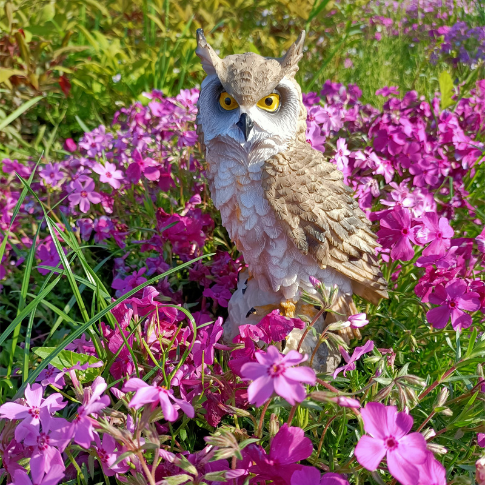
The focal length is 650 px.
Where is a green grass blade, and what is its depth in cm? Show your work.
Position in the image: (98, 316)
Edge pixels: (14, 396), (214, 253)
Size in pixels = sqrt((214 - 14)^2 + (396 - 253)^2) = 246 px
Physical size: about 8.9 cm
Depth = focal length * physical size / size in pixels = 650 * 8.9 / 246 = 23.5 cm
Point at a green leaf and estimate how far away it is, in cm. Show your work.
Position in the image: (70, 361)
Edge pixels: (33, 348), (99, 371)
Size in pixels = sqrt((99 - 33)^2 + (371 - 348)^2) = 70 px
Physical size: about 2.7 cm
Depth = focal length * physical size / size in pixels = 650 * 2.7 / 70 = 25.1 cm
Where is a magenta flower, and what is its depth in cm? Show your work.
Position in the image: (277, 376)
Edge pixels: (241, 377), (314, 375)
Size in pixels = sqrt((314 - 241)^2 + (377 - 375)^2) = 73 px
Physical size: about 2.1 cm
Depth = focal length * physical size / size in pixels = 650 * 2.1 / 73 = 18.7 cm
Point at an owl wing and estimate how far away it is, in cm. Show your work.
Position in the image: (324, 217)
Edge pixels: (277, 154), (382, 297)
Size in pixels = sqrt((382 - 277)^2 + (297 - 154)^2) = 177 px
Physical size: about 7.4 cm
Depth = focal length * physical size / size in pixels = 650 * 7.4 / 177 = 27.2 cm
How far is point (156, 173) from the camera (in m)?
0.345
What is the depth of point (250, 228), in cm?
26.9
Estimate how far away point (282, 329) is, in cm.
23.4
